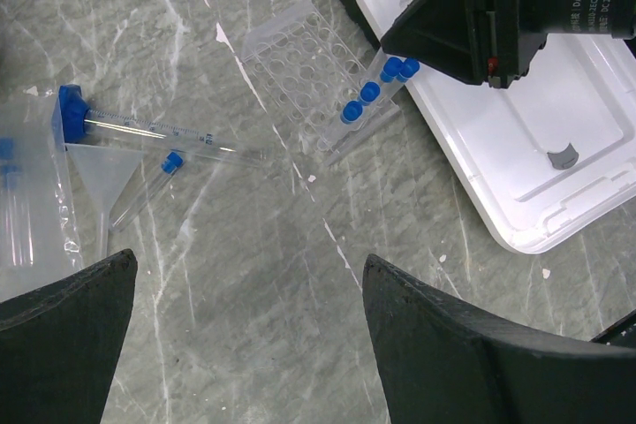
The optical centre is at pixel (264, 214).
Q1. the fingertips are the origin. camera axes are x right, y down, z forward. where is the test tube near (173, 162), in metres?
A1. -0.072, -0.061, 0.178

